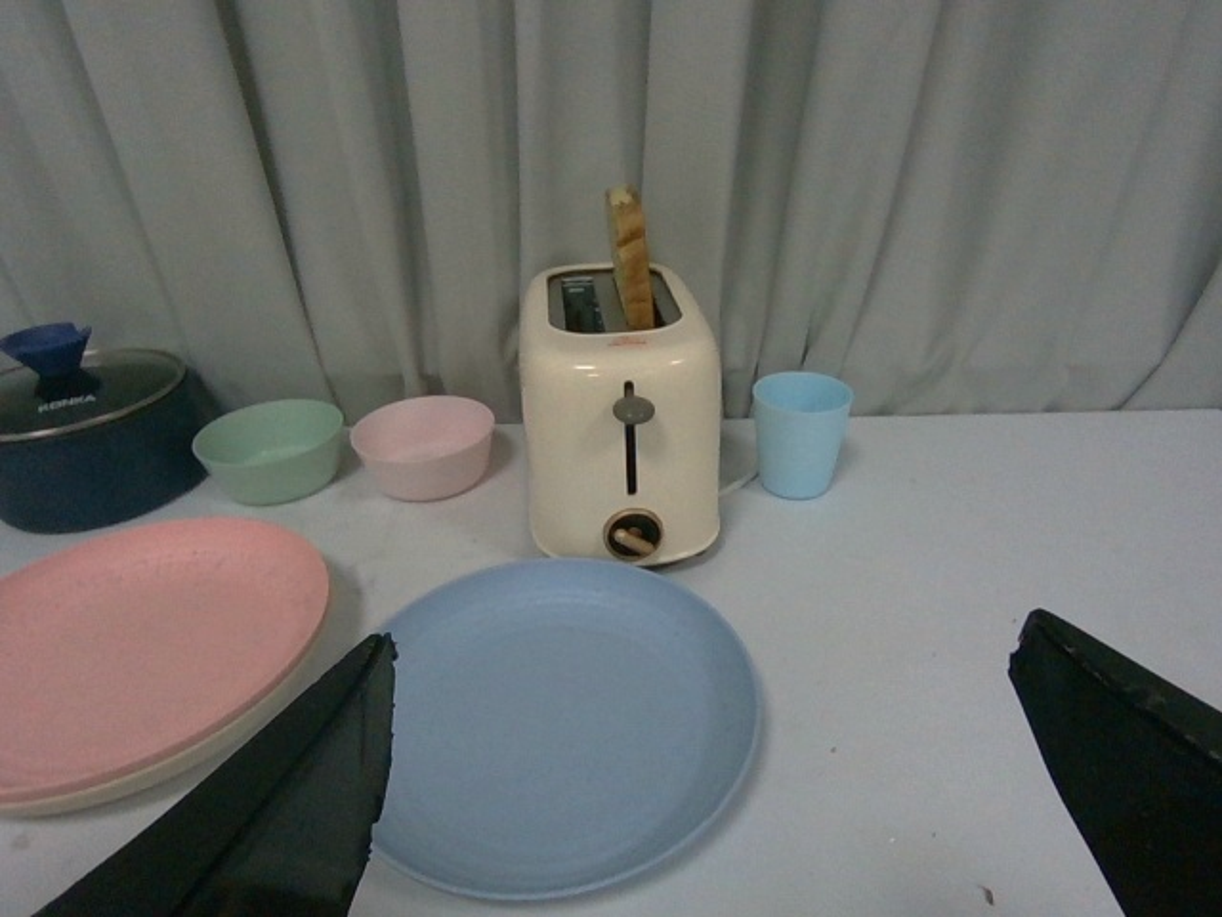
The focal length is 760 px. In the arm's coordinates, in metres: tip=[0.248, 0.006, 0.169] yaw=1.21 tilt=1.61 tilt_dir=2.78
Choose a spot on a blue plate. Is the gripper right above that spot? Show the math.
Blue plate: pixel (556, 719)
Spot straight below the gripper: below the image
Offset right in the image ~ -0.045 m
Offset up in the image ~ 0.225 m
Image right, in the arm's axes = (cos(yaw), sin(yaw)) = (cos(1.21), sin(1.21)) = (0.353, 0.936)
Image up, in the arm's axes = (-sin(yaw), cos(yaw)) = (-0.936, 0.353)
Move = offset right * image right + offset up * image up = -0.045 * (0.353, 0.936) + 0.225 * (-0.936, 0.353) = (-0.226, 0.037) m
New position = tip + move = (0.248, 0.006) + (-0.226, 0.037) = (0.022, 0.043) m
Length of the move = sqrt((-0.226)**2 + 0.037**2) = 0.229 m
Lined up (within 0.02 m)? 0.229 >= 0.02, so no
